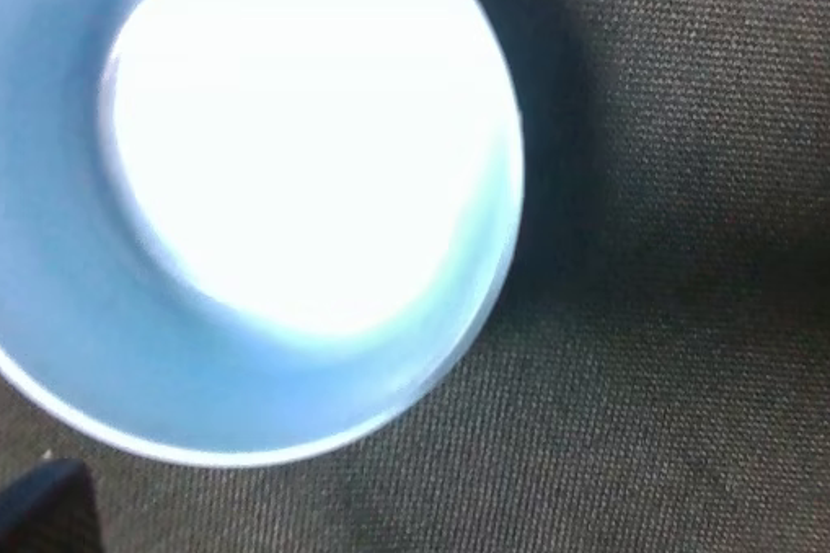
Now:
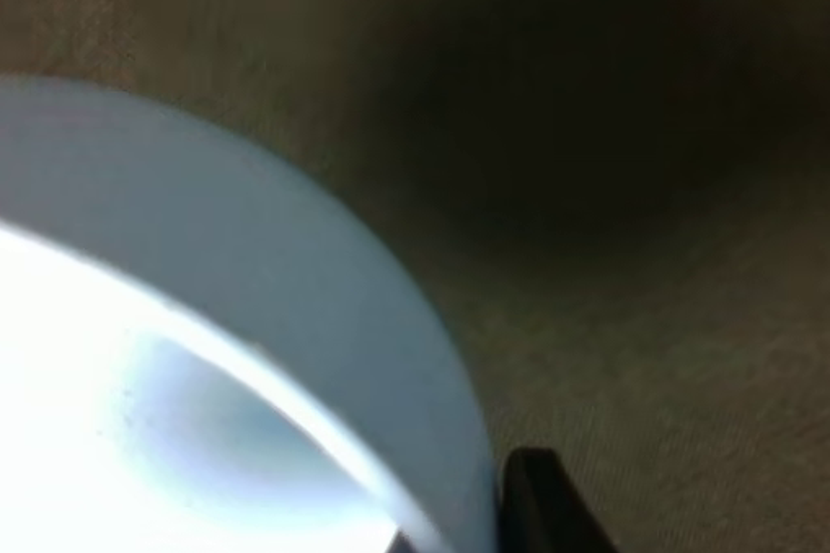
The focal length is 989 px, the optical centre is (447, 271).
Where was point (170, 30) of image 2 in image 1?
out of view
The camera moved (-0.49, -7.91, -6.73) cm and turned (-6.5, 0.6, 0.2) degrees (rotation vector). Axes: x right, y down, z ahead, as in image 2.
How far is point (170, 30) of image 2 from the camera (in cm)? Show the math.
Same point in image 1: out of view, so can't triangulate
Depth by eye ~ 26.3 cm
